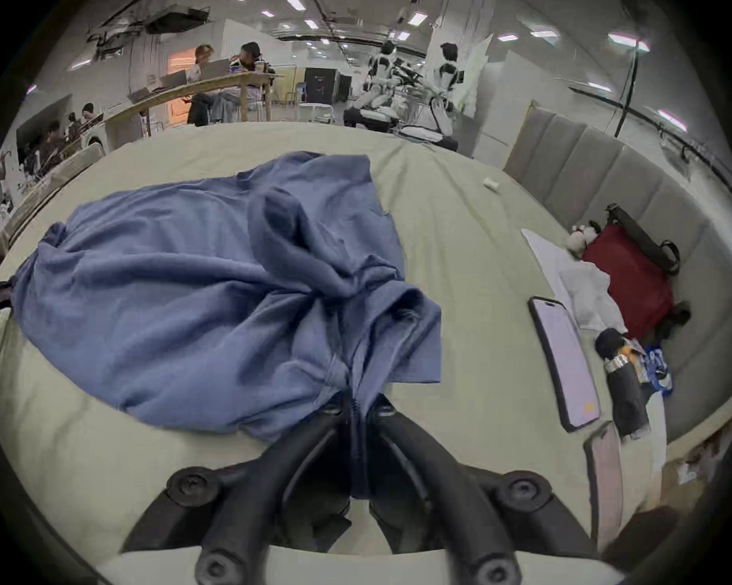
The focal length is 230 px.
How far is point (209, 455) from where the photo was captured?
0.279 feet

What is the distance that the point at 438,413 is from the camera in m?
0.13

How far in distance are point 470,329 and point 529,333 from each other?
0.08 metres

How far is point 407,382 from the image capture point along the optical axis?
14.0 cm

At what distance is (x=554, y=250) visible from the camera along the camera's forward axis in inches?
13.65

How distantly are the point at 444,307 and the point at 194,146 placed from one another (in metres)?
0.70

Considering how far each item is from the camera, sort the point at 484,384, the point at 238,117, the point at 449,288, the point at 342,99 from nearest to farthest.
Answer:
the point at 484,384
the point at 449,288
the point at 238,117
the point at 342,99

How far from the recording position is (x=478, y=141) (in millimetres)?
2127

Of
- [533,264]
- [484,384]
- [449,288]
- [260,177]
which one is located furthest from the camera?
[533,264]

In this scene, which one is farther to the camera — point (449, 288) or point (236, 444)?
point (449, 288)

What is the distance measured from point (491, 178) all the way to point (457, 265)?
571mm

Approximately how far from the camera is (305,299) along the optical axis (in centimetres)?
14.8

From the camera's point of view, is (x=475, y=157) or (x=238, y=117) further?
(x=475, y=157)

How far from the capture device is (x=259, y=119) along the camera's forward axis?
1.87 m

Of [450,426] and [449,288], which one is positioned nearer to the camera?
[450,426]

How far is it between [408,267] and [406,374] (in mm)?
107

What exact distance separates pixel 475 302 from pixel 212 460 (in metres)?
0.24

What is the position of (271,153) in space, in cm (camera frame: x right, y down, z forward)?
(-19.1, -28.3, 37.8)

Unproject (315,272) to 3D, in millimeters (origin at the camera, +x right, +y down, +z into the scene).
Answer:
(-33, -13, 147)

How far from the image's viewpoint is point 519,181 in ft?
2.24

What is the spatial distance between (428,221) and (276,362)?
251mm

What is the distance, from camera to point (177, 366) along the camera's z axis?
0.352ft

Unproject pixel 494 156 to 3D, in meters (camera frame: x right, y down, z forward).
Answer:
(1.603, -1.699, 2.210)
